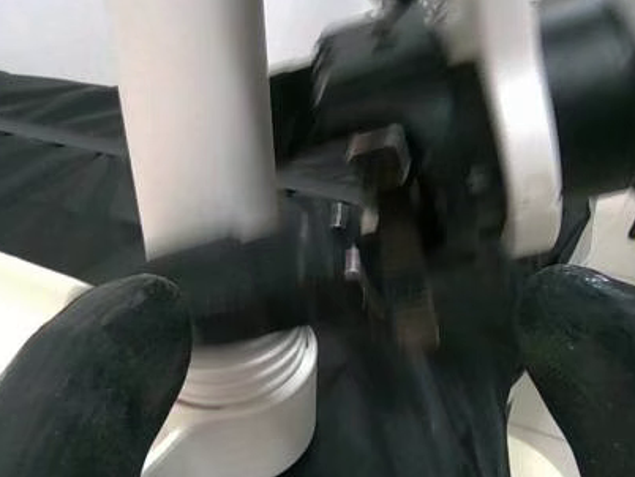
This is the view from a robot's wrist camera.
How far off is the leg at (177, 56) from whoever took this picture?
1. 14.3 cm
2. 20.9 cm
1
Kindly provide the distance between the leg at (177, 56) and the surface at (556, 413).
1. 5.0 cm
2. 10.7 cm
2
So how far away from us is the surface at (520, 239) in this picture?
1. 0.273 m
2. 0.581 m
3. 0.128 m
3
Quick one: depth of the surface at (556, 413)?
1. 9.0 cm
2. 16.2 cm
1
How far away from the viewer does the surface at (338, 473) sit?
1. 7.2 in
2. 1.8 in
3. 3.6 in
1
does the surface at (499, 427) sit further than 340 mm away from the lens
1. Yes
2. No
2
